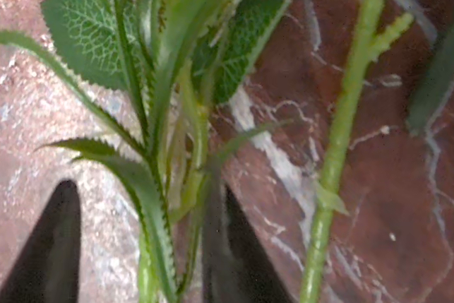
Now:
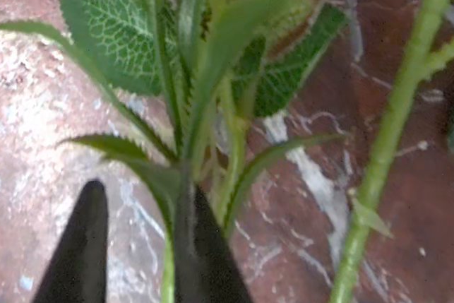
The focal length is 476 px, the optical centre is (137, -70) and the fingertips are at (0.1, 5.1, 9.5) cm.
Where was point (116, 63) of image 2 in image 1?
[92, 61]
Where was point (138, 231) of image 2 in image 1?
[121, 221]
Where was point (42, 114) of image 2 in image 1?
[31, 111]
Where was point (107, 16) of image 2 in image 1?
[84, 18]
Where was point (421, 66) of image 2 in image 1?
[367, 49]
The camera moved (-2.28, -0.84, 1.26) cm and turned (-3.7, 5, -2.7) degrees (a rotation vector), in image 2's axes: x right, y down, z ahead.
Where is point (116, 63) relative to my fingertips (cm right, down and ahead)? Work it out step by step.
Same point in image 1: (92, 61)
Lens distortion: small
With the camera's turn undone = (92, 61) rotated by (3.7, -5, 2.7) degrees = (45, 27)
Shift in x = 45 − 116 = -71 px
Pixels from centre = 45 − 137 = -92 px
Depth = (focal length × move right − pixels from centre × move ahead) / shift = (476 × (-2.28) − (-92) × 1.26) / (-71) = (-1085.28 − (-115.92)) / (-71) = -969.36 / (-71) = 13.7 cm
Right of the camera ≈ -0.6 cm
Down from the camera ≈ 3.6 cm
Offset = (right, down, depth) − fingertips = (-0.6, 3.6, 13.7) − (0.1, 5.1, 9.5) = (-0.7, -1.5, 4.2) cm
Would the fingertips close on that exact spot? no
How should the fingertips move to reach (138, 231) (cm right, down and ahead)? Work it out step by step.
Same point in image 1: (121, 221)
Lens distortion: small
With the camera's turn undone = (121, 221) rotated by (3.7, -5, 2.7) degrees = (68, 180)
Shift in x = 68 − 138 = -70 px
Pixels from centre = 68 − 137 = -69 px
Depth = (focal length × move right − pixels from centre × move ahead) / shift = (476 × (-2.28) − (-69) × 1.26) / (-70) = (-1085.28 − (-86.94)) / (-70) = -998.34 / (-70) = 14.3 cm
Right of the camera ≈ 0.0 cm
Down from the camera ≈ 8.4 cm
Offset = (right, down, depth) − fingertips = (0.0, 8.4, 14.3) − (0.1, 5.1, 9.5) = (-0.1, 3.3, 4.8) cm
Would the fingertips close on that exact spot? no
